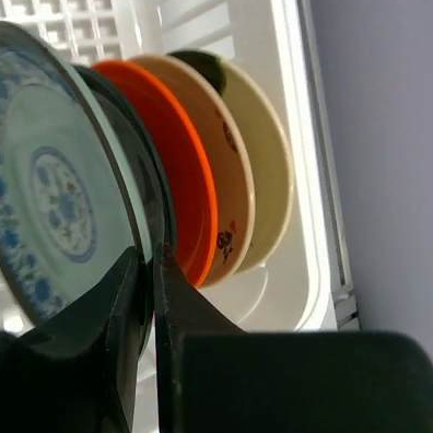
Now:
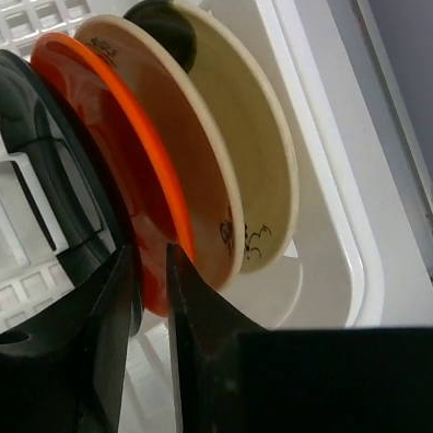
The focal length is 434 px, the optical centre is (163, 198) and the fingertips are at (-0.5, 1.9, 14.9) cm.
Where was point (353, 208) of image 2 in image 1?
[319, 234]
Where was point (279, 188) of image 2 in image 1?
[273, 213]
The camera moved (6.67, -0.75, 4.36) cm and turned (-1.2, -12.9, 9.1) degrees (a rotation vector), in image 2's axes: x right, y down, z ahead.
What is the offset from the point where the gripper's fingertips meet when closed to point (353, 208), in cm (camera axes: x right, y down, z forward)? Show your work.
In image 1: (319, 234)
Lens distortion: small
With the camera's turn undone = (319, 234) rotated by (1.2, 12.9, -9.1) degrees = (444, 192)
Disparity in x = 444 - 353 = 91 px
Pixels from centre = 444 - 163 = 281 px
Depth = (focal length · move right - pixels from centre · move ahead) / disparity = (434 · 6.67 - 281 · 4.36) / 91 = (2894.78 - 1225.16) / 91 = 1669.62 / 91 = 18.3 cm
Right of the camera = (x - centre x) · depth / focal length = (353 - 163) · 18.3 / 434 = 8.0 cm
Down from the camera = (y - centre y) · depth / focal length = (208 - 198) · 18.3 / 434 = 0.4 cm
From the fingertips = (right, down, depth) - fingertips = (8.0, 0.4, 18.3) - (-0.5, 1.9, 14.9) = (8.5, -1.5, 3.4) cm
Between the fingers? no
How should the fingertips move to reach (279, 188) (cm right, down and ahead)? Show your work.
In image 1: (273, 213)
Lens distortion: small
With the camera's turn undone = (273, 213) rotated by (1.2, 12.9, -9.1) degrees = (385, 177)
Disparity in x = 385 - 279 = 106 px
Pixels from centre = 385 - 163 = 222 px
Depth = (focal length · move right - pixels from centre · move ahead) / disparity = (434 · 6.67 - 222 · 4.36) / 106 = (2894.78 - 967.92) / 106 = 1926.86 / 106 = 18.2 cm
Right of the camera = (x - centre x) · depth / focal length = (279 - 163) · 18.2 / 434 = 4.9 cm
Down from the camera = (y - centre y) · depth / focal length = (188 - 198) · 18.2 / 434 = -0.4 cm
From the fingertips = (right, down, depth) - fingertips = (4.9, -0.4, 18.2) - (-0.5, 1.9, 14.9) = (5.4, -2.3, 3.3) cm
Between the fingers? no
